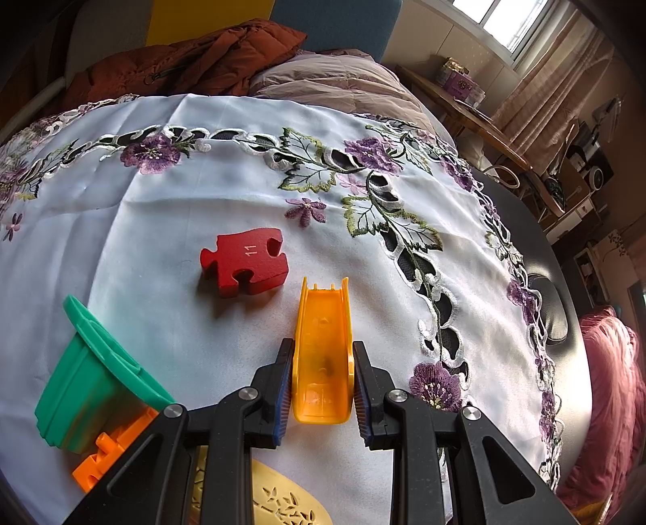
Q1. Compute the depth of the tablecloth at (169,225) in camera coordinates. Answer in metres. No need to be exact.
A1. About 0.13 m.

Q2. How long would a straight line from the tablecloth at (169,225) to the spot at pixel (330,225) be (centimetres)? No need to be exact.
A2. About 11 cm.

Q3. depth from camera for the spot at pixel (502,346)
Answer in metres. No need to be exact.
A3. About 0.17 m.

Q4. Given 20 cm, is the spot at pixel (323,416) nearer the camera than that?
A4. Yes.

